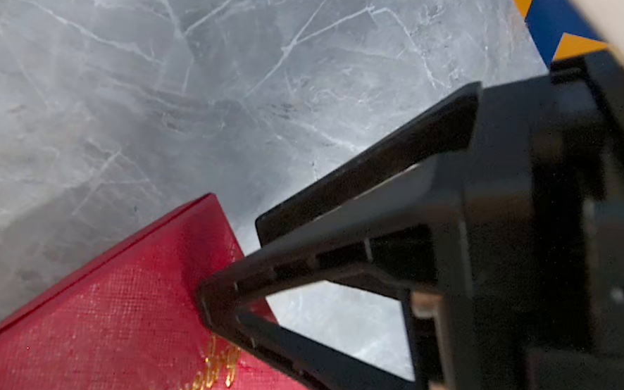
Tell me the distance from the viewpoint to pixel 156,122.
around 0.192 m
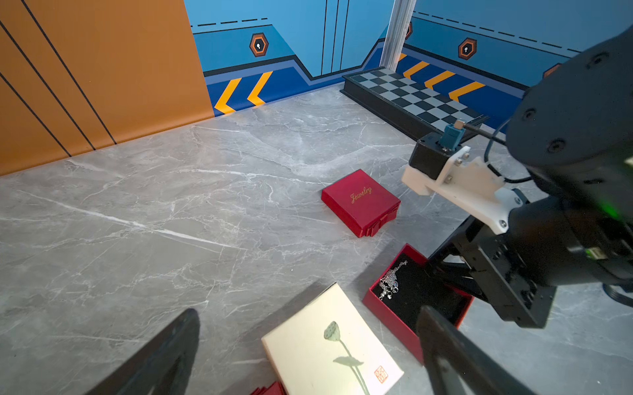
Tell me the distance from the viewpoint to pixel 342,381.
around 0.179 m
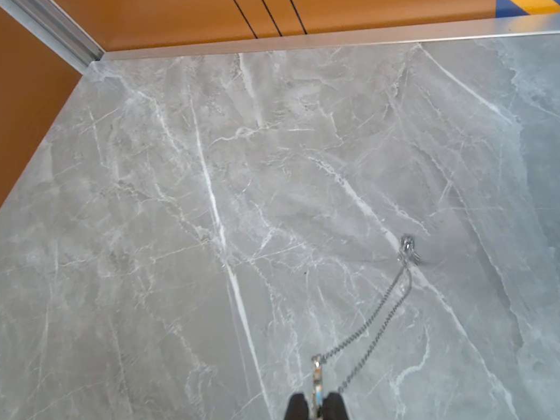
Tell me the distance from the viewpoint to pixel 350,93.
around 0.329 m
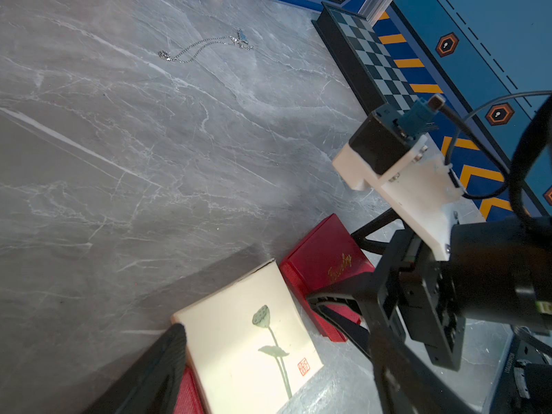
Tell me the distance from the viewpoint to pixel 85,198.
around 0.192 m
